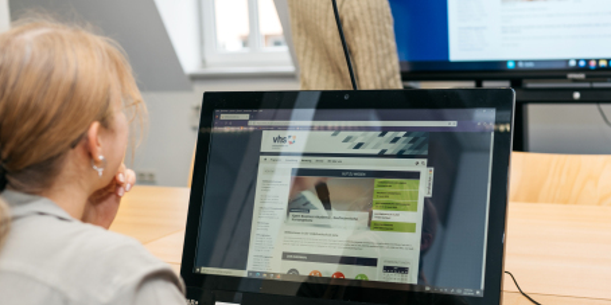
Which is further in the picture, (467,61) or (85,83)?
(467,61)

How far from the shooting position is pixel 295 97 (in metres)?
0.97

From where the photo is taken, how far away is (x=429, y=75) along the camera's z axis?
2.77 metres

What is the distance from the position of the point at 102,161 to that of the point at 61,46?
4.8 inches

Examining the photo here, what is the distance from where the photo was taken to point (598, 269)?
1.15m

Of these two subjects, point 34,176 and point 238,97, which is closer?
point 34,176

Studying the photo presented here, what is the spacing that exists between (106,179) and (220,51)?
3675 mm

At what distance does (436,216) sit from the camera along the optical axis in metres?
0.86

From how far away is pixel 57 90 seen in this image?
0.60m

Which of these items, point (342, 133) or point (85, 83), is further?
point (342, 133)

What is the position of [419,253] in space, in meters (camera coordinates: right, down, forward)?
(0.14, 0.12, 0.86)

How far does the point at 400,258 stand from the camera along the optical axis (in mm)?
866

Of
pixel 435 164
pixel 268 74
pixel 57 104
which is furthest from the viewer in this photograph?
pixel 268 74

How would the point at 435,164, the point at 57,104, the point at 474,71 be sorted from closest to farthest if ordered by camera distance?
the point at 57,104 → the point at 435,164 → the point at 474,71

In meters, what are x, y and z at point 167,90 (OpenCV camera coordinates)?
(-0.84, -0.38, 4.34)

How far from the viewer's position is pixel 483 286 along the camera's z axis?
2.68 feet

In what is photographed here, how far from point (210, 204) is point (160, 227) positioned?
681mm

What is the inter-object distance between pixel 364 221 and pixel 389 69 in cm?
111

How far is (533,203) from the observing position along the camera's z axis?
5.72 feet

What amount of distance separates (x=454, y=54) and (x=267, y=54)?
176cm

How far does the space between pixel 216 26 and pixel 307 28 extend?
236 cm

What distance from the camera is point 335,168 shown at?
3.02ft

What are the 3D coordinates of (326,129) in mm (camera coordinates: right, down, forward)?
(29, -31, 945)
